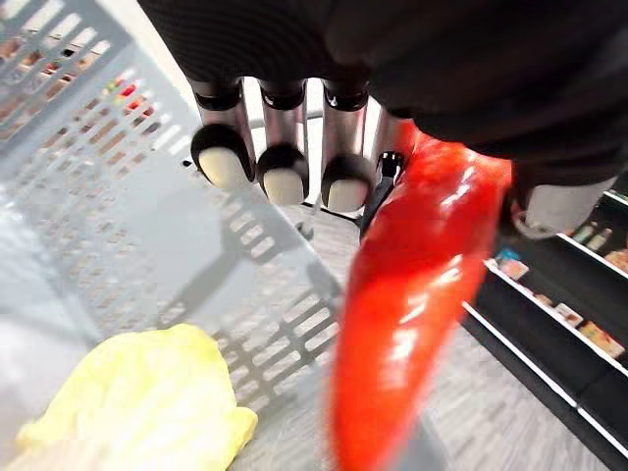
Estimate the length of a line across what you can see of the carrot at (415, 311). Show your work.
Physical span: about 3.2 cm
Edge pixels: (347, 286), (455, 326)
Span in pixels = sqrt((455 - 347)^2 + (326 - 286)^2) = 115 px
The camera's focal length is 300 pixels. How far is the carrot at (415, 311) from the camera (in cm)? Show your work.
Distance = focal length * physical span / span in pixels = 300 * 3.2 / 115 = 8.3 cm
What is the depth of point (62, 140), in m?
0.246
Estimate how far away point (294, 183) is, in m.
0.113
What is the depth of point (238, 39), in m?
0.065
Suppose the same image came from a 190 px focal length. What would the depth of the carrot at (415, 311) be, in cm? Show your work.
Distance = focal length * physical span / span in pixels = 190 * 3.2 / 115 = 5.3 cm
